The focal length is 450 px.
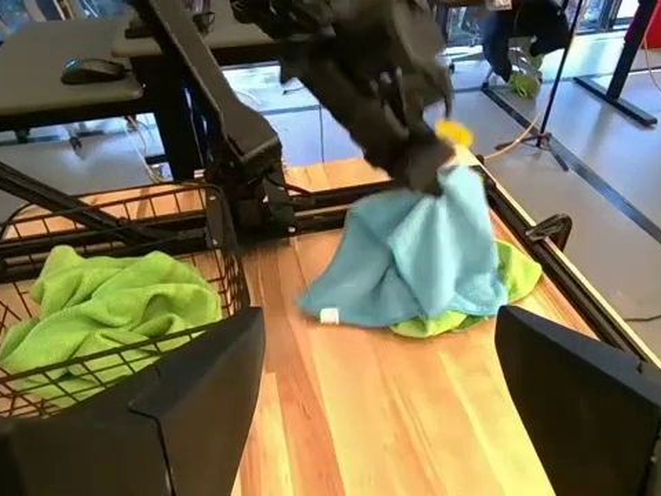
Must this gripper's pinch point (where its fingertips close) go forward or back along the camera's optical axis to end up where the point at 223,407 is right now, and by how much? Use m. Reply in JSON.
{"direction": "back", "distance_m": 0.029}

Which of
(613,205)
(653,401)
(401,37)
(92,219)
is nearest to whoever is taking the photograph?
(653,401)

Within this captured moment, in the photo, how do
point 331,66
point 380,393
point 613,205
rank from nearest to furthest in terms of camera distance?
point 331,66 → point 380,393 → point 613,205

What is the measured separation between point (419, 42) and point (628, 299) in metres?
1.685

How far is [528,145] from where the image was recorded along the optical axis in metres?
2.495

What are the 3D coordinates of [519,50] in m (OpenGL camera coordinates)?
(1.308, 1.365, -3.022)

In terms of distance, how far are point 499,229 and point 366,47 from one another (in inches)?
15.00

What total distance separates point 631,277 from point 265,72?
2.784m

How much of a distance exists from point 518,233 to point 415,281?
0.229m

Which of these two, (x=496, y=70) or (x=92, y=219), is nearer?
(x=92, y=219)

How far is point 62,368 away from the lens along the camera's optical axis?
39.9 cm

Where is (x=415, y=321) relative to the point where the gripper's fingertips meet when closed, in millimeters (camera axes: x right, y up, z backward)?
(83, -65, -397)

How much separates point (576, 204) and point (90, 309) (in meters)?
2.177

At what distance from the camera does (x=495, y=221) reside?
2.148 feet

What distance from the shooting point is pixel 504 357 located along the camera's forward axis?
3.98 inches

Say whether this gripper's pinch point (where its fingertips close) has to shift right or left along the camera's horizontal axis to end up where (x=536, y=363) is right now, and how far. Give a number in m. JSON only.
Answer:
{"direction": "right", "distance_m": 0.026}

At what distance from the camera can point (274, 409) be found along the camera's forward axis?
17.51 inches

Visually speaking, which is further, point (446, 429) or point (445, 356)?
point (445, 356)

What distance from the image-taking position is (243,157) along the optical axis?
20.93 inches

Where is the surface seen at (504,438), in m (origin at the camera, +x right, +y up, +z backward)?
(0.164, -0.180, -0.413)

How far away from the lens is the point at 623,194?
2117mm

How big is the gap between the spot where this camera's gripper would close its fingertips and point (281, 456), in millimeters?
352

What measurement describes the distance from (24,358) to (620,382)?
1.473 ft

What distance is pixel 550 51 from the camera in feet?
9.163

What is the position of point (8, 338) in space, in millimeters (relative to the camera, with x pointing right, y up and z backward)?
(-294, -83, -414)

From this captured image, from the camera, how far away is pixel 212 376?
74 millimetres

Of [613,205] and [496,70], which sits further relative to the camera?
[496,70]
